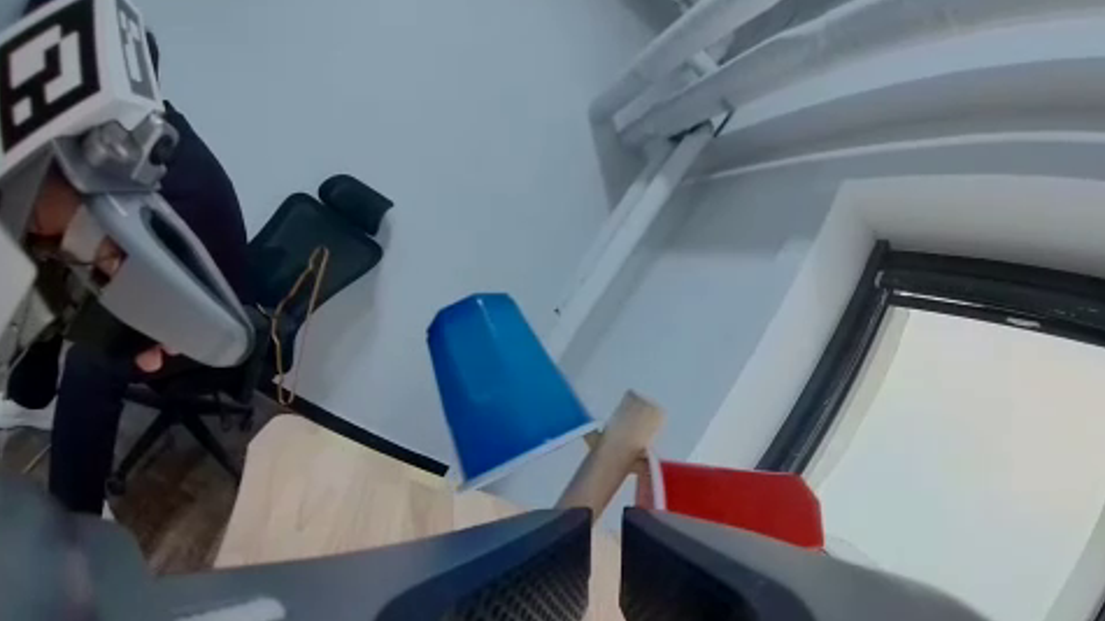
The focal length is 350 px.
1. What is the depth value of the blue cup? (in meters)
~0.130 metres
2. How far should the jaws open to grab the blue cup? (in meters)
~0.050 metres
